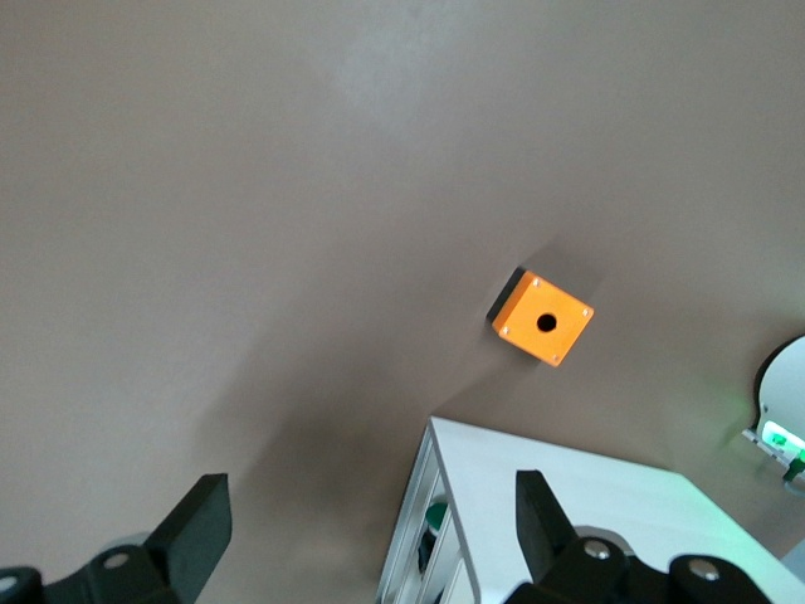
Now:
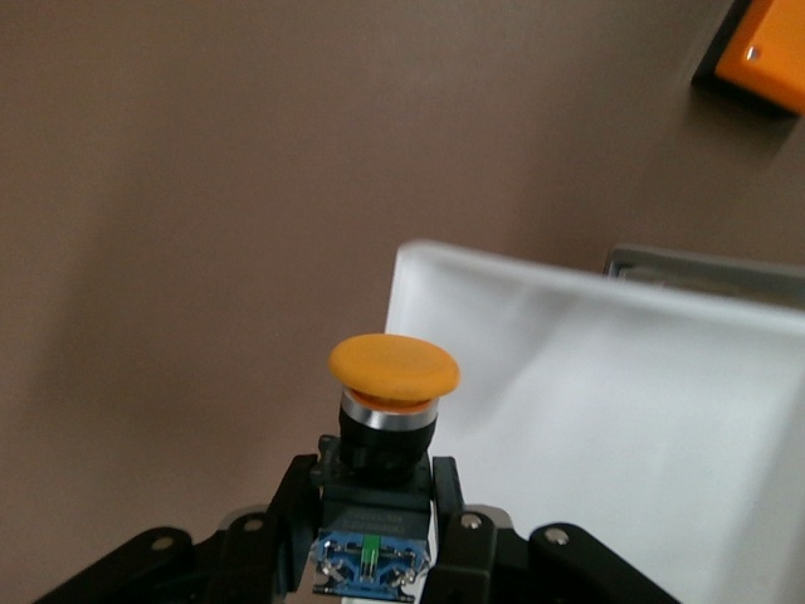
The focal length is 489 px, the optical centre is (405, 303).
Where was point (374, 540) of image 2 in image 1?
out of view
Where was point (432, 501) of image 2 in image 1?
on the gripper
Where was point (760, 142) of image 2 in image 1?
[527, 357]
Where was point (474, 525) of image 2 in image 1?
on the gripper
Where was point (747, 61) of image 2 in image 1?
[502, 334]
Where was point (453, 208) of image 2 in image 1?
[322, 381]
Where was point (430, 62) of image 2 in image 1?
[311, 286]
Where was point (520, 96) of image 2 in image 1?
[372, 314]
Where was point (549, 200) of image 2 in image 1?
[388, 381]
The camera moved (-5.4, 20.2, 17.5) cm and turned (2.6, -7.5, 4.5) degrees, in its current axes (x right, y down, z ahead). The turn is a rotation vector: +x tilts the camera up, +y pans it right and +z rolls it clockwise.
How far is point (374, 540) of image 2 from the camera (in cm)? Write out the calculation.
In image 1: out of view, so can't triangulate
Depth ≈ 14.8 cm
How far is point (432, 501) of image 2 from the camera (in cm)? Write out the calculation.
In image 1: it moves with the camera, so can't triangulate
Depth ≈ 14.4 cm
